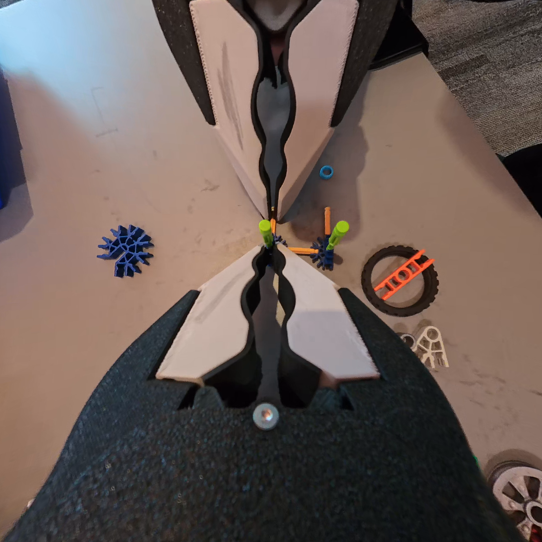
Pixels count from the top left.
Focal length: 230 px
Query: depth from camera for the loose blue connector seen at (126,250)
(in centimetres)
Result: 15.9 centimetres
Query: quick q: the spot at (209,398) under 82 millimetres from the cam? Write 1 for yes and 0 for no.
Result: 1
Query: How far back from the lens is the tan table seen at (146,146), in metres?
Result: 0.182 metres
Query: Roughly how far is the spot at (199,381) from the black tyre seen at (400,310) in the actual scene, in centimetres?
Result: 12.4 centimetres
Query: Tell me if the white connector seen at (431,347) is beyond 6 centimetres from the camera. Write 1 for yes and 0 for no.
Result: 1
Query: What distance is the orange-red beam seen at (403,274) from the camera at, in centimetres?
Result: 14.8 centimetres
